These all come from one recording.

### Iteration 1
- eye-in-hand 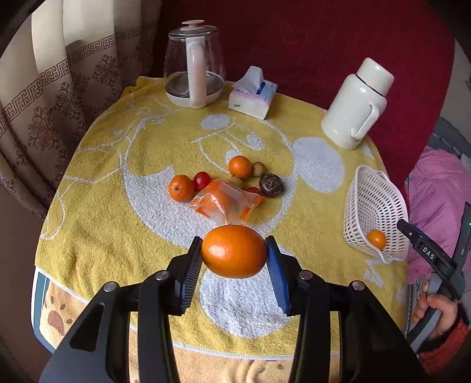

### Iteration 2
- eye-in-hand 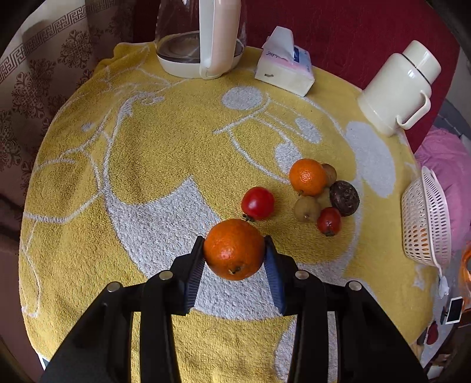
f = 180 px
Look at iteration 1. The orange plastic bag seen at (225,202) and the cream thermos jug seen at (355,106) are 14.2 inches apart.
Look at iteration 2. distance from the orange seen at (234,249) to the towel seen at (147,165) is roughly 5.1 inches
